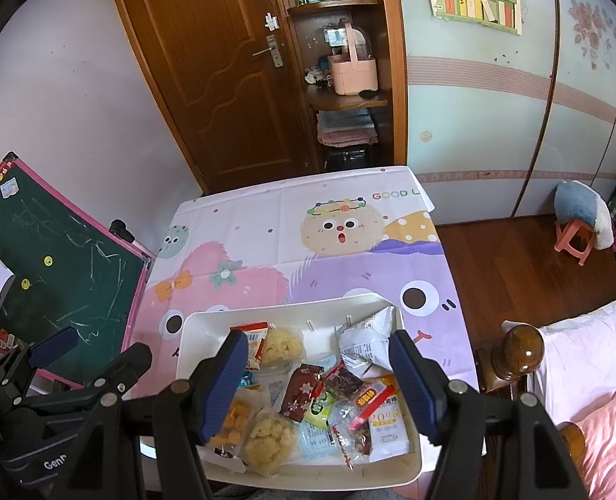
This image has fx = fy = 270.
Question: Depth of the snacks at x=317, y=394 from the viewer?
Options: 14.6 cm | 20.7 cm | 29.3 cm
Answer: 29.3 cm

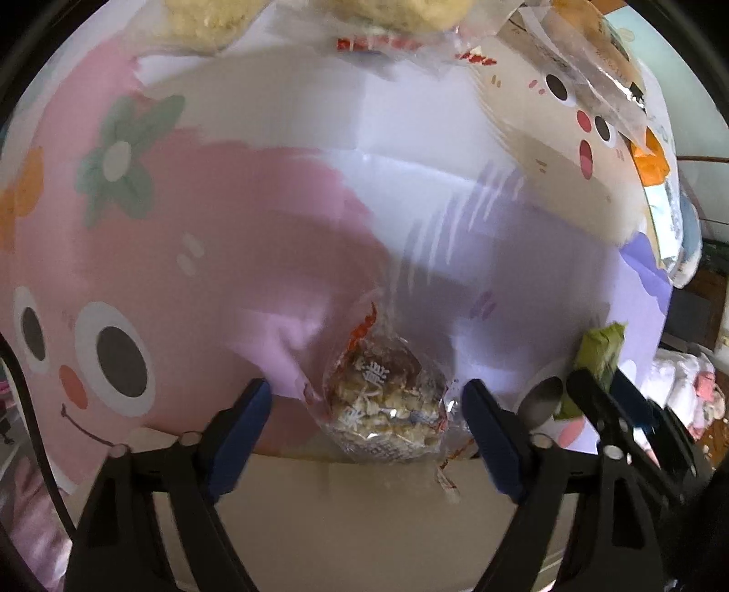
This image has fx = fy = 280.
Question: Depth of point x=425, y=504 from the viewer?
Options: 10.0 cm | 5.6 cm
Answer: 10.0 cm

